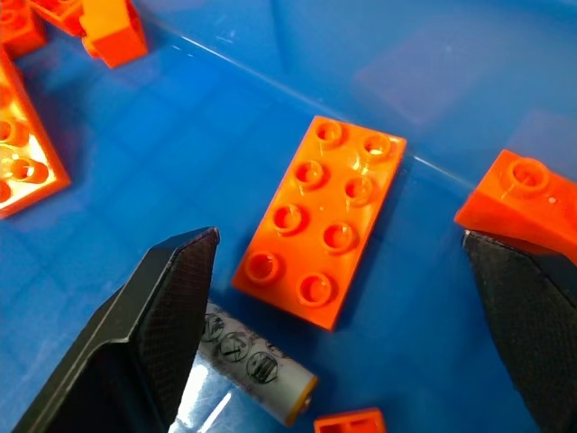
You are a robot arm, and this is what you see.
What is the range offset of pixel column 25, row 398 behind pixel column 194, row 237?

around 0.020 m

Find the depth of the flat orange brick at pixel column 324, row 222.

around 0.103 m

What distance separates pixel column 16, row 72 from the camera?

around 0.157 m

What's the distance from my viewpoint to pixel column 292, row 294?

around 0.097 m

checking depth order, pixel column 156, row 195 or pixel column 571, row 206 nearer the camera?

pixel column 571, row 206

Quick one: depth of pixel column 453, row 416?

around 0.089 m

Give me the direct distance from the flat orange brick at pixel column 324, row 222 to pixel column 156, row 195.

around 0.065 m

